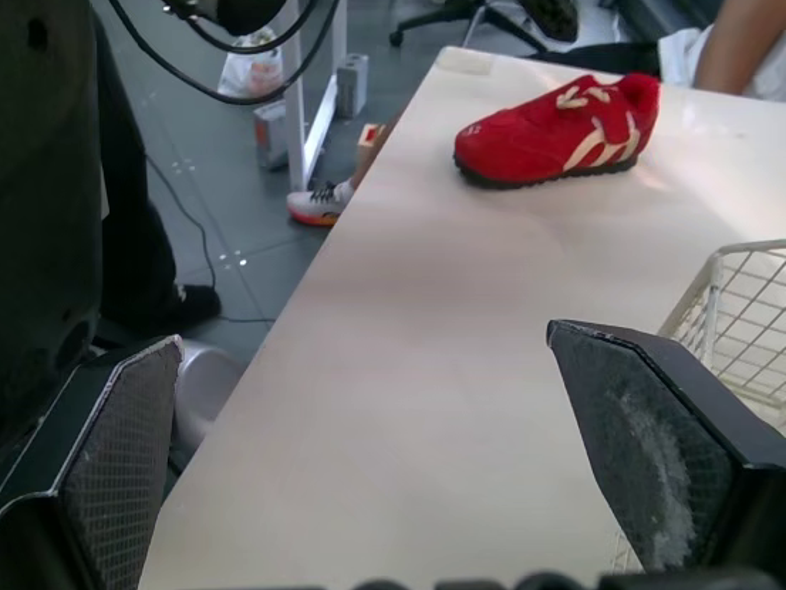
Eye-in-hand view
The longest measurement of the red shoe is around 15.5 cm.
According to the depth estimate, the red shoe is 41.3 cm from the camera.
